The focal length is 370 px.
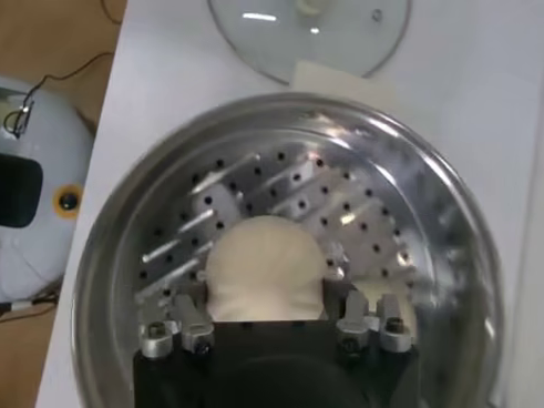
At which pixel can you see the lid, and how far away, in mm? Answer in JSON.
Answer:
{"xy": [344, 44], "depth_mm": 502}

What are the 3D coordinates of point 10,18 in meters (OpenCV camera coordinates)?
(-0.873, -0.619, 1.178)

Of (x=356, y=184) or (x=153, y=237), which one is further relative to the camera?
(x=356, y=184)

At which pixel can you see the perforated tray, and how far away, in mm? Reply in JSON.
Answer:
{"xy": [265, 183], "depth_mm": 321}

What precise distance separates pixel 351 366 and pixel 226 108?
0.574ft

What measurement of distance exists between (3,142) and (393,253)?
97.4cm

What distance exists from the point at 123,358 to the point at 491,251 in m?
0.29

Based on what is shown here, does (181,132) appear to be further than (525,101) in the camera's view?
No

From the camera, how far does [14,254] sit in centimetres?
86.8

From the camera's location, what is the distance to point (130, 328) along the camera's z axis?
0.29m

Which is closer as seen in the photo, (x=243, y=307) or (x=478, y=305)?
(x=243, y=307)

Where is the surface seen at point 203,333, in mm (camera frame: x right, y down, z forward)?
(-28, 53, 147)

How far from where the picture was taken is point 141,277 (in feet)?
0.97

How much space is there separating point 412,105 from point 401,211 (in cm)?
24.3

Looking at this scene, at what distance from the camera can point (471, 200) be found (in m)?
0.26

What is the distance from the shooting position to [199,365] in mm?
140

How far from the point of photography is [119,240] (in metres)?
0.28

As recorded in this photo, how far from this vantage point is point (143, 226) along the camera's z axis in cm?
29.7

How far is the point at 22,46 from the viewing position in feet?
3.86
